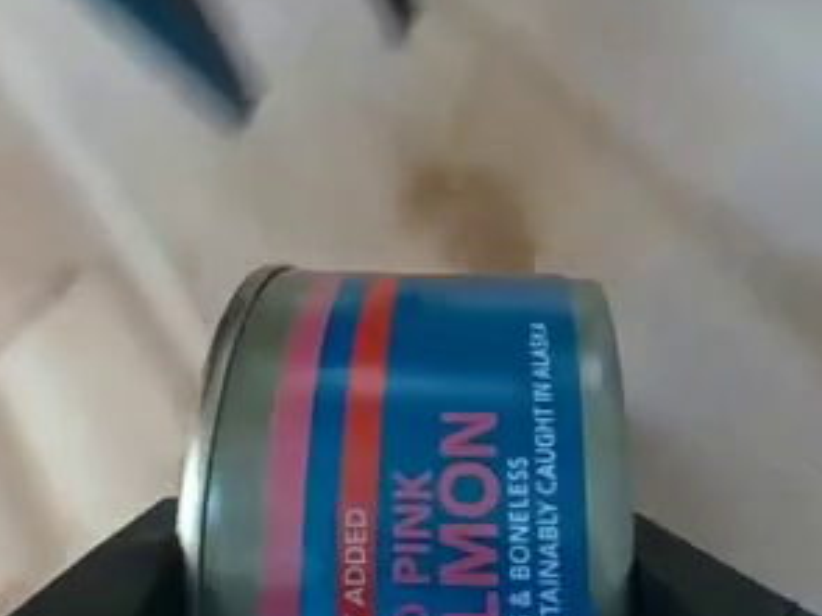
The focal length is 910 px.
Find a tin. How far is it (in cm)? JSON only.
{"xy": [405, 505], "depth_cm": 8.2}
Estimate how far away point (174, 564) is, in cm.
8.6
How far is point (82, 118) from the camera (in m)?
0.229
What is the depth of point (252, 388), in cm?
9.1
